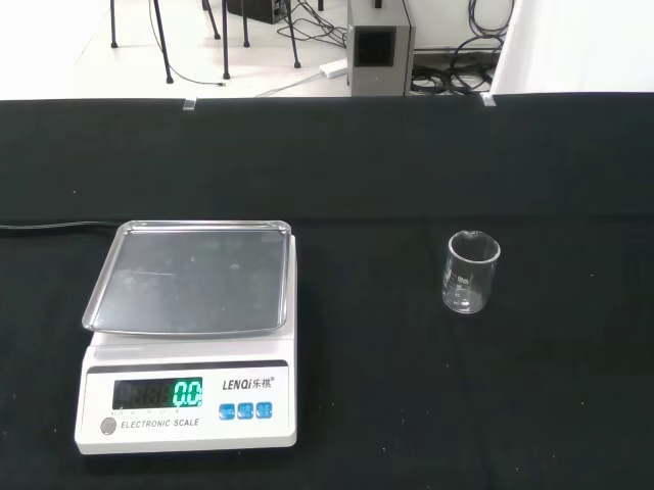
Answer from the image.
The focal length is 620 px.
From where the picture was taken, the scale at (190, 347) is about 0.571 m away.
Comparing the spot at (373, 268) with the spot at (201, 377), the nearer to the camera is the spot at (201, 377).
The straight-line distance between the spot at (373, 268) and the scale at (190, 347) is 0.255 m.
Looking at the spot at (169, 47) and the spot at (1, 358), the camera sits closer to the spot at (1, 358).
The spot at (307, 440) lies at roughly 0.566 m from the camera.
The spot at (1, 358) and the spot at (398, 412) are 0.398 m apart.
The spot at (398, 412) has a depth from the camera of 0.589 m.
